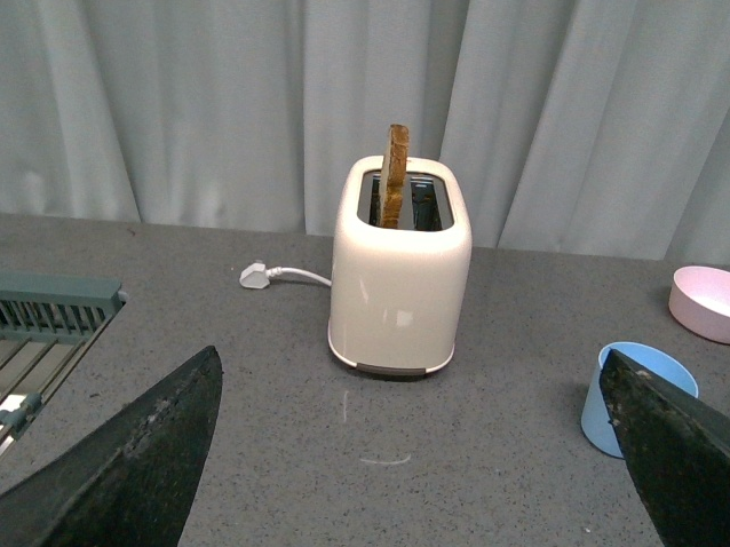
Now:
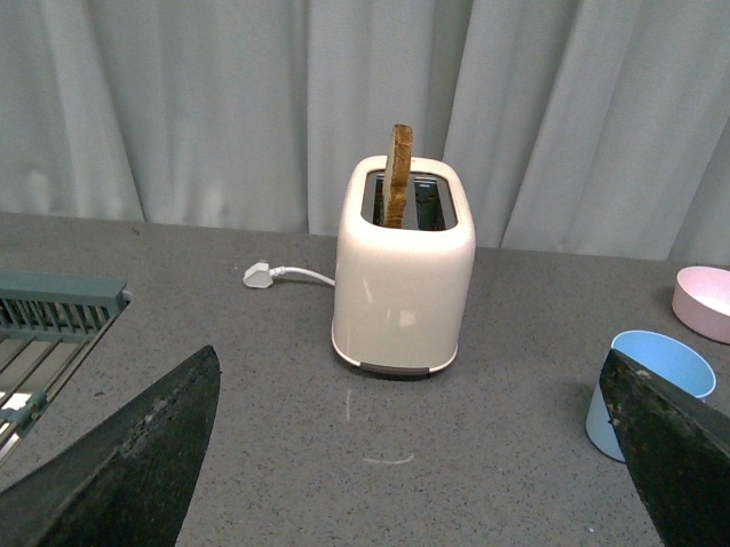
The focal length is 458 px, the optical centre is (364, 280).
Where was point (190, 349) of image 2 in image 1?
[187, 350]
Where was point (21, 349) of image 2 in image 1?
[16, 350]
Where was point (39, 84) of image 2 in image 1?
[34, 83]
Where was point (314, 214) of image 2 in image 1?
[310, 214]
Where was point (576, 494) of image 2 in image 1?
[572, 495]
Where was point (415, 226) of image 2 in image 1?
[412, 226]
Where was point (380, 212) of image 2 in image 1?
[376, 212]
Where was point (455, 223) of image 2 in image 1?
[452, 223]
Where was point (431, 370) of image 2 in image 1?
[428, 370]
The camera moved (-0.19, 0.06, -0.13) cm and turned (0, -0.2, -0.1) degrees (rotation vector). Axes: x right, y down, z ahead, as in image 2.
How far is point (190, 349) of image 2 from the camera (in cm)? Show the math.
Match in image 1: (187, 350)
Lens distortion: small
With the camera's turn undone = (187, 350) rotated by (0, 0.2, 0.1) degrees = (189, 350)
Disparity in x = 189 − 190 = -1 px, too small to triangulate
Depth by eye ≈ 50.5 cm
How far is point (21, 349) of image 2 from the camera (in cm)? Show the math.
Match in image 1: (16, 350)
Lens distortion: small
With the camera's turn undone = (16, 350) rotated by (0, 0.2, 0.1) degrees = (18, 349)
Disparity in x = 18 − 21 = -3 px, too small to triangulate
Depth by eye ≈ 56.0 cm
